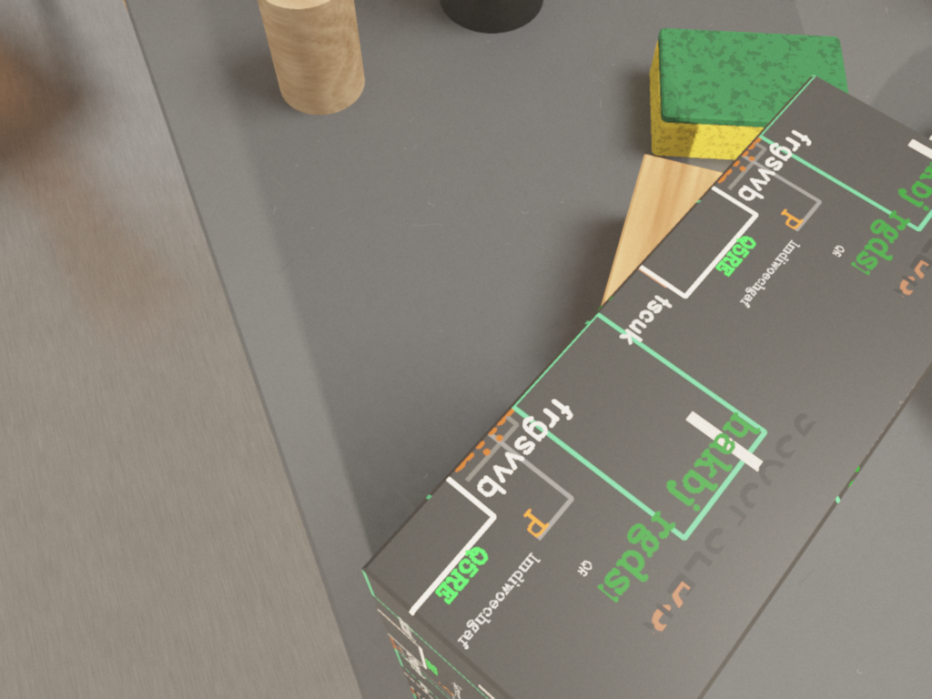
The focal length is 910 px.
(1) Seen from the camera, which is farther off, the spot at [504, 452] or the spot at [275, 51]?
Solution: The spot at [275, 51].
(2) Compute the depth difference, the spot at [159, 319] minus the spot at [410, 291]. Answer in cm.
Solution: 86.9 cm.
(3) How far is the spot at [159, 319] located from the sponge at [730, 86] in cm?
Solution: 102.7 cm.
